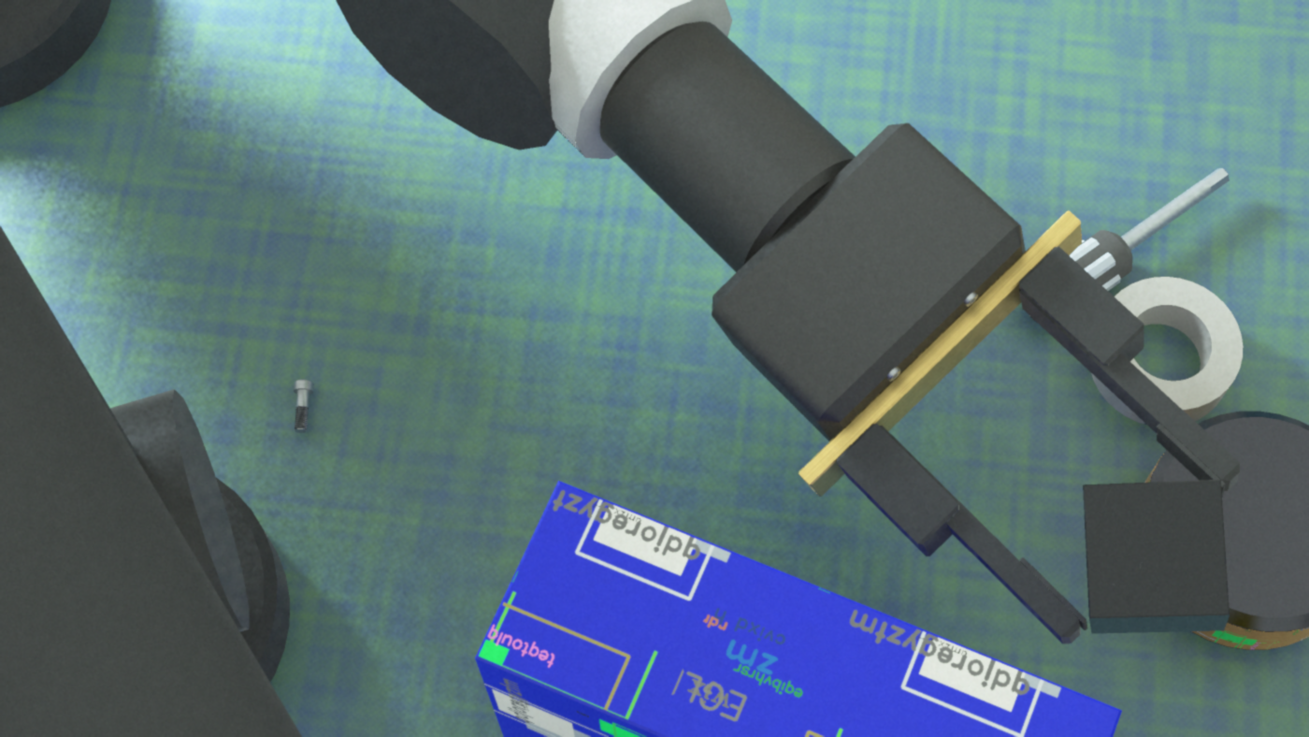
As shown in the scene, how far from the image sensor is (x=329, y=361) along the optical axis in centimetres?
82.6

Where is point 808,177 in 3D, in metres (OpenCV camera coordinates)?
(0.050, -0.062, 0.671)

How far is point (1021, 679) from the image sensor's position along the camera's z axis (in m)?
0.572

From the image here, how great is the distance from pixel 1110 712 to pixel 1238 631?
0.678 feet

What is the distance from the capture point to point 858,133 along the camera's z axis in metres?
0.861

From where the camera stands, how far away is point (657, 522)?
0.590 m

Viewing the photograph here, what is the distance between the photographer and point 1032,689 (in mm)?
571

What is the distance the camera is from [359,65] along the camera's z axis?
876mm

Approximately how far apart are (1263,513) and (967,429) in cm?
11.7

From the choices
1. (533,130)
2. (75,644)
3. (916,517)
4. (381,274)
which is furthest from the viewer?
(381,274)

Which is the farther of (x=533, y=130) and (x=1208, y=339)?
(x=1208, y=339)

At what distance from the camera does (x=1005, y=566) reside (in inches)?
25.36

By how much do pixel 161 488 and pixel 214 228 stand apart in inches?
8.20

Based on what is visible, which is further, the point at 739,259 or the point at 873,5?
the point at 873,5

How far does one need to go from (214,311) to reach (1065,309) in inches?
13.93

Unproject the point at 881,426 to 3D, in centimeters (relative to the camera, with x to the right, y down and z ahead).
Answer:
(7.2, 1.9, 66.3)

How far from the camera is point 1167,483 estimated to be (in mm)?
629

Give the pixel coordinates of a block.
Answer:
(1156,556)
